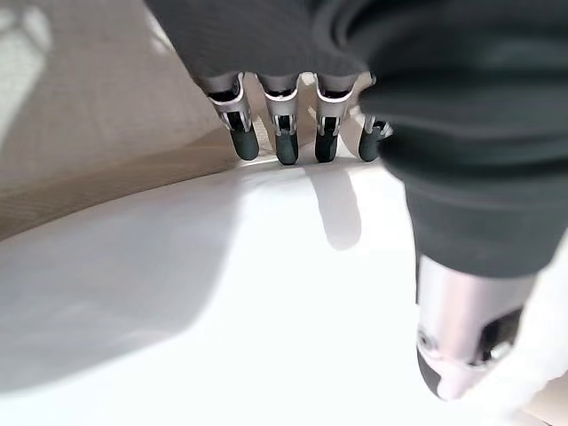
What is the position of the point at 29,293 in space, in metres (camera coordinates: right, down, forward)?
(-0.124, 0.031, 0.133)

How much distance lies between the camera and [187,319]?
0.146m

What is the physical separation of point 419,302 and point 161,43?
29.7 cm

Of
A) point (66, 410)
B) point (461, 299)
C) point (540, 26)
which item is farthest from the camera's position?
point (66, 410)

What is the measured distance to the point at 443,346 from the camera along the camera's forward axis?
0.089 metres

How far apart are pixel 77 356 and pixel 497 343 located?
168mm

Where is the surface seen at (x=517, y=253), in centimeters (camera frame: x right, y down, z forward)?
(5.1, 0.5, 6.2)

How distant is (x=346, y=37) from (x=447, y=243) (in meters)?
0.052

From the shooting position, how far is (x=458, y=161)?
5.5 centimetres

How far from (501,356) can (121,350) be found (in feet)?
0.512

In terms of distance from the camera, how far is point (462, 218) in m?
0.062

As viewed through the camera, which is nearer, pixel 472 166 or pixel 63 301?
pixel 472 166

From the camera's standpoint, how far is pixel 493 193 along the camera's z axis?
54mm

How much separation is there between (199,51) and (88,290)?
12.5 cm

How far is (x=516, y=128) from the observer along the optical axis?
0.156 feet

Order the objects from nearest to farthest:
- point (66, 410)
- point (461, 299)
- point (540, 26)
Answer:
1. point (540, 26)
2. point (461, 299)
3. point (66, 410)

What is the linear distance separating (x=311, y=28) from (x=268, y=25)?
1.0 cm

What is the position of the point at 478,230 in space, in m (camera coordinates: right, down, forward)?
(0.042, 0.000, 0.062)

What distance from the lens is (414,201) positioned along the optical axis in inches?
2.75

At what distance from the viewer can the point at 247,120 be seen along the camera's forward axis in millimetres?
146

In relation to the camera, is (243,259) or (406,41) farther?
(243,259)

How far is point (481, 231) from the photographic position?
0.061 meters

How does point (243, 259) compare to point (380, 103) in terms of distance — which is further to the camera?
point (243, 259)
